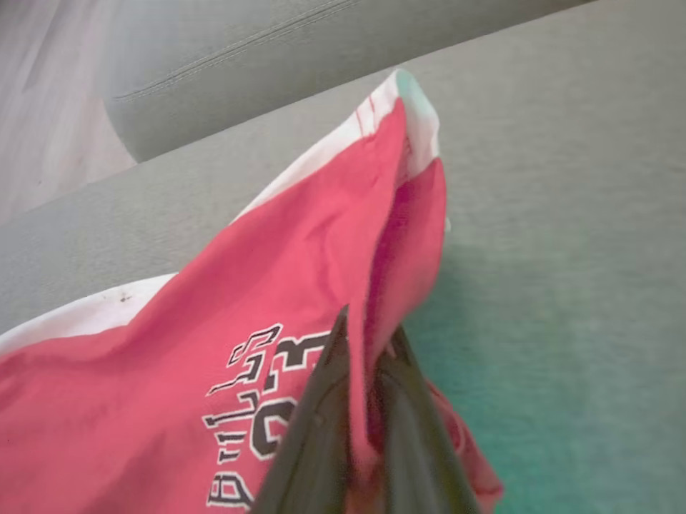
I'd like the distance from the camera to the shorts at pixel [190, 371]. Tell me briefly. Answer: 14.0 centimeters.
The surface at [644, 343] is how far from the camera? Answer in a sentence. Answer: The camera is 11.8 centimeters from the surface at [644, 343].
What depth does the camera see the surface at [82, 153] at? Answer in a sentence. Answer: It's 110.2 centimeters away.
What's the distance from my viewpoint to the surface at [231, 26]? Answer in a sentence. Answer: I'd say 38.3 centimeters.
